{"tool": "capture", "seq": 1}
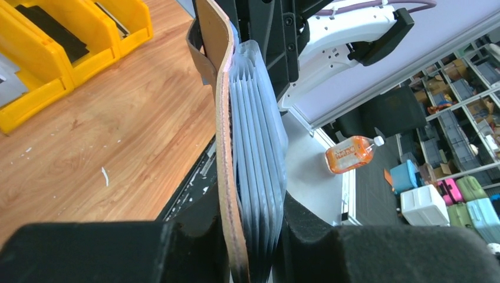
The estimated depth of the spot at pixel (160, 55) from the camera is 62 centimeters.
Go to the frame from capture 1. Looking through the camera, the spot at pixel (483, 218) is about 290 centimeters away.
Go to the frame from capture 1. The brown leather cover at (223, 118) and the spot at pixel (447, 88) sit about 617 centimeters from each other.
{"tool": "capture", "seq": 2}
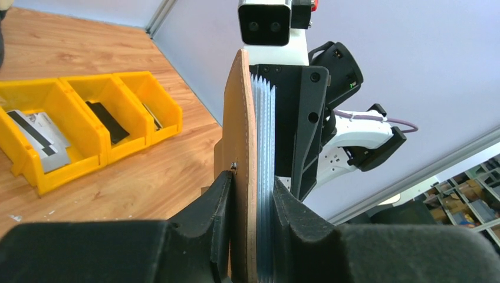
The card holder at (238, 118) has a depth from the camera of 13 centimeters.
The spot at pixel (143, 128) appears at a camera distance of 58 centimeters.
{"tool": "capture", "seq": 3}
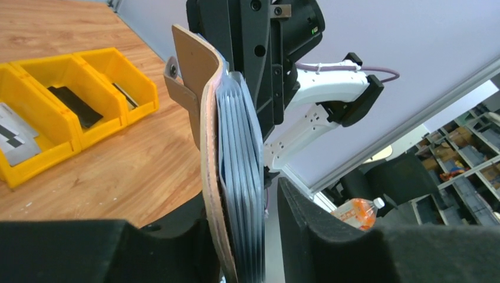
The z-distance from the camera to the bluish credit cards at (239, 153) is 9 centimeters.
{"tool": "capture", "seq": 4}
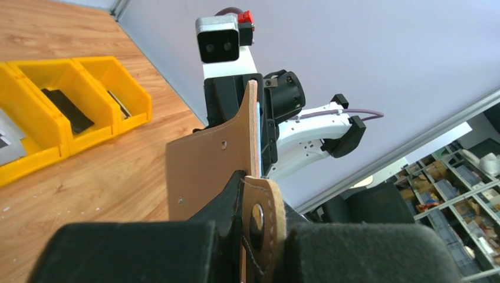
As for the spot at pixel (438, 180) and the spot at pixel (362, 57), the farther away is the spot at pixel (438, 180).
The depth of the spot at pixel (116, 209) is 50 centimeters.
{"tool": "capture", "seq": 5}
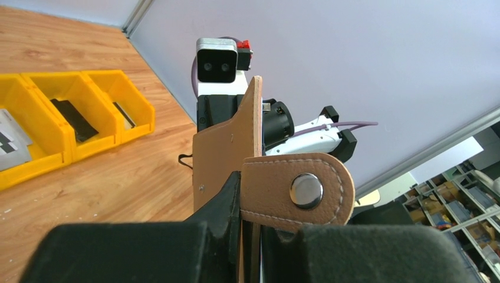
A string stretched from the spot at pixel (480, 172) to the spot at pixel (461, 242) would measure 163 centimeters.
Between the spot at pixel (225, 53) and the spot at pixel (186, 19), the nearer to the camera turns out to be the spot at pixel (225, 53).
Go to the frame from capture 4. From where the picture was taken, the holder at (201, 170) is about 19 centimeters away.
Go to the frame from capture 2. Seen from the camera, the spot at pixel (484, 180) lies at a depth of 487 centimeters.
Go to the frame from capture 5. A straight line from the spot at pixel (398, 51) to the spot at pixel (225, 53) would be 68 centimeters long.
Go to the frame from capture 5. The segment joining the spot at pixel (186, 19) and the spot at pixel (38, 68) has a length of 51 centimeters.
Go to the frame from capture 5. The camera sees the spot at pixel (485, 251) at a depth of 373 centimeters.
